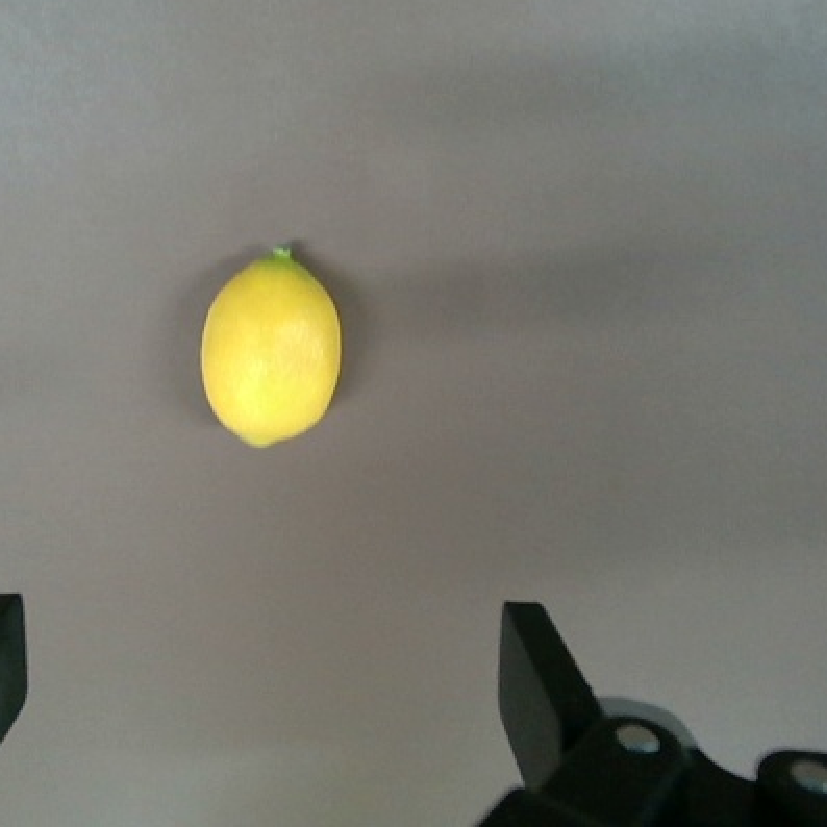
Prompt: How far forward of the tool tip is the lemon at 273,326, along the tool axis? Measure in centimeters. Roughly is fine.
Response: about 18 cm

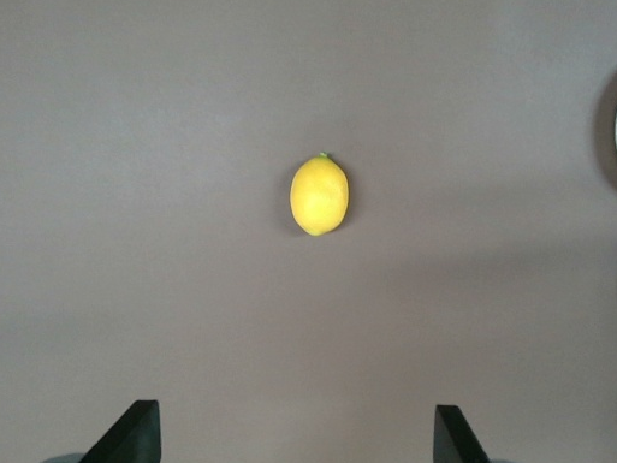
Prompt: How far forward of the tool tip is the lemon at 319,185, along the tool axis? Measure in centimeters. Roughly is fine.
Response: about 33 cm

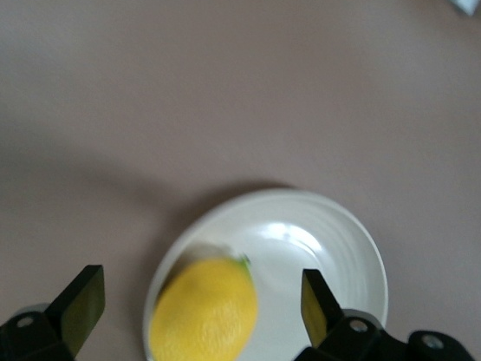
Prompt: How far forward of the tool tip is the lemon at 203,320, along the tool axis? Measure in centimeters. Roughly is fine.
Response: about 5 cm

